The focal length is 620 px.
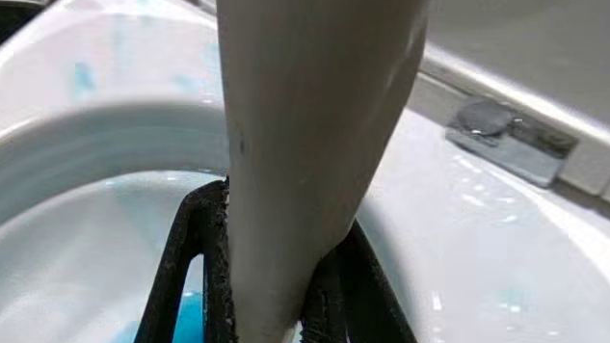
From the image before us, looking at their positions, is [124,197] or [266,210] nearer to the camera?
[266,210]

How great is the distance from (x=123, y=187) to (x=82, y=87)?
0.247 ft

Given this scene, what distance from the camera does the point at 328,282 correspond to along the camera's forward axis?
0.312 ft

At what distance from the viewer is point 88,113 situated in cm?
35.8

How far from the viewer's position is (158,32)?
0.390 m

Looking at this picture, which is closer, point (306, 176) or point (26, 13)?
point (306, 176)

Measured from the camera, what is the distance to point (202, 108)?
1.179 ft

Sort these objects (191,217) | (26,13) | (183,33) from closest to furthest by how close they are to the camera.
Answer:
(191,217) < (183,33) < (26,13)

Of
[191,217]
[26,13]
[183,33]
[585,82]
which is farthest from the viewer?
[26,13]

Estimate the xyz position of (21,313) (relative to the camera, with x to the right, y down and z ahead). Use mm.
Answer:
(-193, 96, 390)

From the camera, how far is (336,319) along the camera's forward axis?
0.089 metres

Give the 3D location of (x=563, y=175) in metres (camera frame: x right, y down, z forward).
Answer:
(0.119, 0.003, 0.314)

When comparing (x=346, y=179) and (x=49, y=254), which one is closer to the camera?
(x=346, y=179)

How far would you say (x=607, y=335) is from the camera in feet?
0.929

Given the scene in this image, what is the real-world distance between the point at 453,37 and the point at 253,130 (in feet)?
0.829

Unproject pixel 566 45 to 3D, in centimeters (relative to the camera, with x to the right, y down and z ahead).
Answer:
(10.6, -5.1, 28.4)

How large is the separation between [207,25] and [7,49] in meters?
0.130

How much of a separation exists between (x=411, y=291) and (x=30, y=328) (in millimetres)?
262

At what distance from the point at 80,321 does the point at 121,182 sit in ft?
0.348

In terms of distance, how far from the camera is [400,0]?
0.067 metres

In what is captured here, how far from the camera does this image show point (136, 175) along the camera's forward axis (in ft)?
1.319

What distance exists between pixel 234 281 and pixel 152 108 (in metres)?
0.278

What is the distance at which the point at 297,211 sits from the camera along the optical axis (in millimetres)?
86
